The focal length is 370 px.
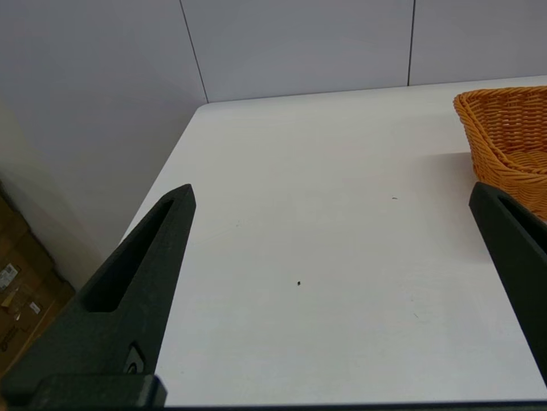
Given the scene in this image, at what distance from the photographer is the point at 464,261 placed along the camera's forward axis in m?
0.353

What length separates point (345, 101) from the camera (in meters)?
0.672

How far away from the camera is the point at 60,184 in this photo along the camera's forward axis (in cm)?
94.1

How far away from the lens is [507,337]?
286 millimetres

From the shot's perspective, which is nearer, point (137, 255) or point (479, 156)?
point (137, 255)

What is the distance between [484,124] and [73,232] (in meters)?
1.077

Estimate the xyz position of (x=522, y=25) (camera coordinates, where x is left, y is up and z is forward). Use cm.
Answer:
(-44.1, 32.0, 60.9)

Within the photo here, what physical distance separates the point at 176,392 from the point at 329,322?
0.138 metres

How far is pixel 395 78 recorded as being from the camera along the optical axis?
2.256ft

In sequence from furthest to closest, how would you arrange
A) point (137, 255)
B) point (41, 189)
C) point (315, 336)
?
point (41, 189)
point (315, 336)
point (137, 255)

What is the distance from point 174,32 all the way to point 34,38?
0.839 ft

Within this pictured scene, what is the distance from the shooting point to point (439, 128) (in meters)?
0.555

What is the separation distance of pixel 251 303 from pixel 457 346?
0.188m

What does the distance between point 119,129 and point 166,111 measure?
4.68 inches

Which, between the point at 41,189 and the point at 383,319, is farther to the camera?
the point at 41,189

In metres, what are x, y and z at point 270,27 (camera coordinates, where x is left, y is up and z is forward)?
(0.003, 0.313, 0.653)

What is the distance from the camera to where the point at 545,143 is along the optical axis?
1.468ft

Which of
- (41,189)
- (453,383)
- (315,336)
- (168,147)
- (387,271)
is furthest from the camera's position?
(41,189)

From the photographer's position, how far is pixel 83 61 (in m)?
0.729

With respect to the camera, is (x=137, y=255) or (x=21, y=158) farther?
(x=21, y=158)

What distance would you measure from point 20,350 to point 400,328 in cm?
115.6

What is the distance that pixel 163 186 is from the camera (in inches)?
21.27

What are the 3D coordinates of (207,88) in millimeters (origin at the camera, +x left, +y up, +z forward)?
(126, 229, 737)
